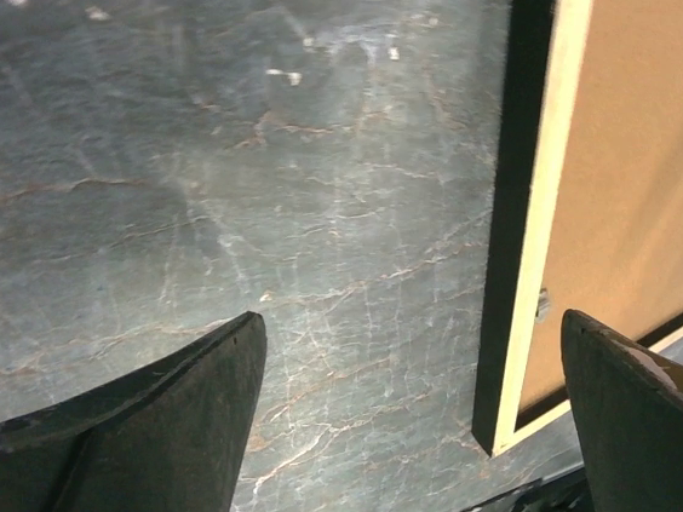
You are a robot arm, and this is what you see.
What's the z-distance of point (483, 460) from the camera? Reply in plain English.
About 35 cm from the camera.
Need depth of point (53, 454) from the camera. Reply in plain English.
7 cm or so.
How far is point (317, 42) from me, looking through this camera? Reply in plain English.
It's 14 cm away.
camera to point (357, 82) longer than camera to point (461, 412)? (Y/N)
N.
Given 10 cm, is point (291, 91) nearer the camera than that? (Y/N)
N.
